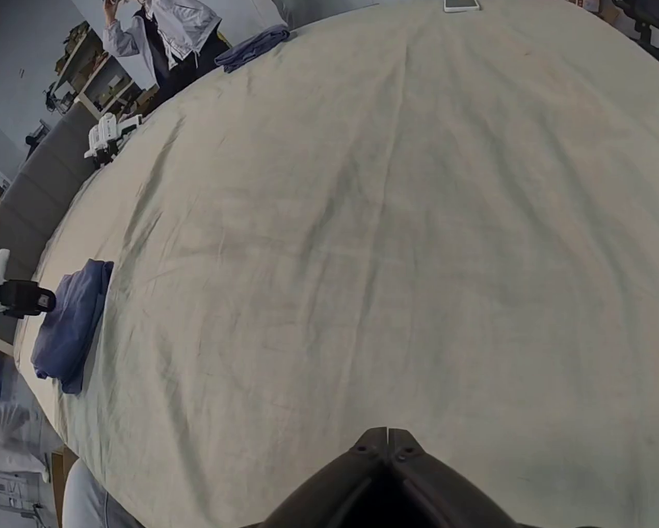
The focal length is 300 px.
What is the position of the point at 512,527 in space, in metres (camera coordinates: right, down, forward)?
(0.038, 0.057, 0.037)

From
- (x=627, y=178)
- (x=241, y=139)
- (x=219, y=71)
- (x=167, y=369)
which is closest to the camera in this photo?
(x=627, y=178)

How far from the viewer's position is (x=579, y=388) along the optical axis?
4.00 inches

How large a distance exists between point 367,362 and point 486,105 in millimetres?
254

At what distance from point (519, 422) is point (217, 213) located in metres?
0.316

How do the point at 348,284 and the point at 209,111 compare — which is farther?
the point at 209,111

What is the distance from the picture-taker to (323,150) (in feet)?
0.921

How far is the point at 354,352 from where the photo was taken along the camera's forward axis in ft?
0.542

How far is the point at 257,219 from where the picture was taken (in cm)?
26.6

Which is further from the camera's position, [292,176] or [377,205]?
[292,176]

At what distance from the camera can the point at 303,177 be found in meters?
0.269

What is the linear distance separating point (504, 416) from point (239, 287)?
0.204 meters

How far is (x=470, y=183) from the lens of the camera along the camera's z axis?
19.2 centimetres

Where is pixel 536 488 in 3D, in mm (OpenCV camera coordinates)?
(95, 105, 87)

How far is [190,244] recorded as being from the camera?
0.979 ft

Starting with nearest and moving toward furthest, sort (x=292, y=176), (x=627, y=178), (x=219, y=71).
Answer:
(x=627, y=178)
(x=292, y=176)
(x=219, y=71)

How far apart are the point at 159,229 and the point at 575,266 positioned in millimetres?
433

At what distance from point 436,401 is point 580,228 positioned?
14.3cm

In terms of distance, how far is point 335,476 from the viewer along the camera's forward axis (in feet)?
0.222

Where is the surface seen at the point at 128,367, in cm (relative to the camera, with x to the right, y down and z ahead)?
(-21.5, 9.6, 25.5)

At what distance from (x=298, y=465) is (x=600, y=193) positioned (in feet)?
0.886

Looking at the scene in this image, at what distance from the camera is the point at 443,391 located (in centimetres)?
13.4
